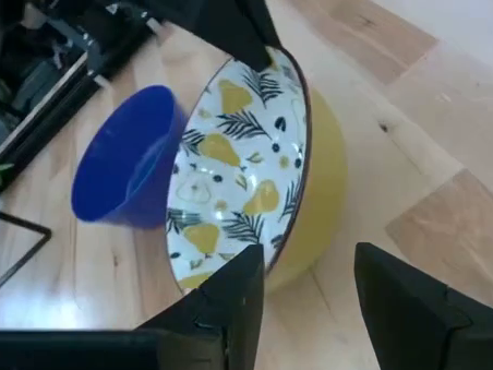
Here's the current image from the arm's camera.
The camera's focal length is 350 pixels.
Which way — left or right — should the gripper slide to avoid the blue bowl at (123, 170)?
right
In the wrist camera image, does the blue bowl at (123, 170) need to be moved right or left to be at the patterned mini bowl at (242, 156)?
right
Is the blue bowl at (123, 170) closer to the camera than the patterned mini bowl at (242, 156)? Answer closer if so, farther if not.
farther
